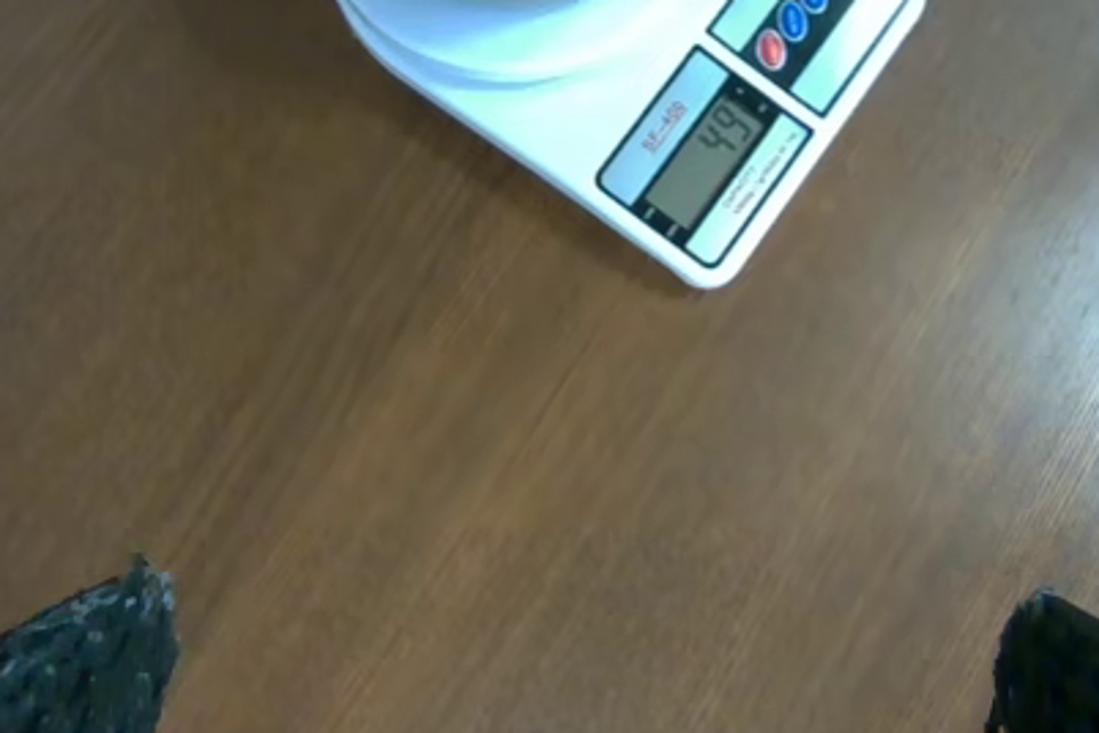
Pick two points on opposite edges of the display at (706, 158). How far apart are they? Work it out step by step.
Real size ≈ 5.0 cm
Edges: (664, 214), (744, 110)
Size in pixels = √((744 − 664)² + (214 − 110)²) = 131 px
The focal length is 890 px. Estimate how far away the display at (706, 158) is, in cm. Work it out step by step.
Distance = focal length × real size / size in pixels = 890 × 5.0 / 131 = 34.0 cm
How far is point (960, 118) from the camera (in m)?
0.351
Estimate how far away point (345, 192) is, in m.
0.347
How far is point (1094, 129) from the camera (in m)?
0.350
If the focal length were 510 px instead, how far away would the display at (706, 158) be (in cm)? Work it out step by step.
Distance = focal length × real size / size in pixels = 510 × 5.0 / 131 = 19.5 cm
